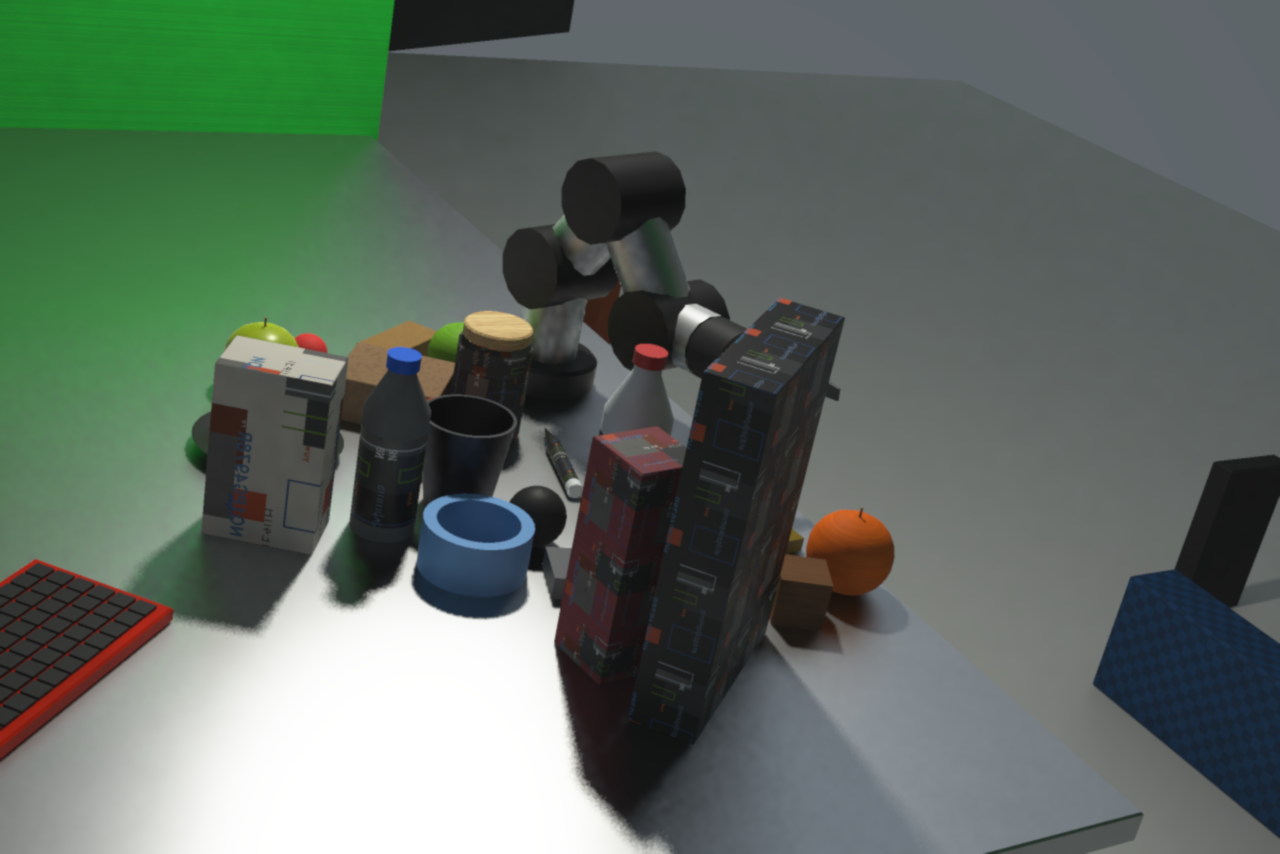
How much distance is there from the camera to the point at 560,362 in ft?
6.150

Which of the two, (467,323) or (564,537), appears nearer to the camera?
(564,537)

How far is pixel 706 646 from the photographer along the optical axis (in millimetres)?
1295

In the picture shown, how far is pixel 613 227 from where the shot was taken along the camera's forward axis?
67.73 inches

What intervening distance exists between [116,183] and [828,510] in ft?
5.728

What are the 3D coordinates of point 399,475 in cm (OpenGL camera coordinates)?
(-21.4, -4.3, -149.8)

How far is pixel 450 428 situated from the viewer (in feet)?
5.298

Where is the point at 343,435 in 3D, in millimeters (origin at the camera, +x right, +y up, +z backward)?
(-299, -9, -1701)

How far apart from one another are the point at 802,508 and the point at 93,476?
213.2 centimetres

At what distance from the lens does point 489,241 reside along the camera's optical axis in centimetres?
229.8

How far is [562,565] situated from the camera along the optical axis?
150.4 centimetres

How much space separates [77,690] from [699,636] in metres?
0.464

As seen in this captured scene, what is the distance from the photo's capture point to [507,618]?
1449mm

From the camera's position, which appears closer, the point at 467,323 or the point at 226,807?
the point at 226,807

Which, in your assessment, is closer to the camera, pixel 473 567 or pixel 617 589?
pixel 617 589

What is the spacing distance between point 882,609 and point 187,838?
2.313 feet

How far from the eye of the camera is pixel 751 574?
133.6 cm
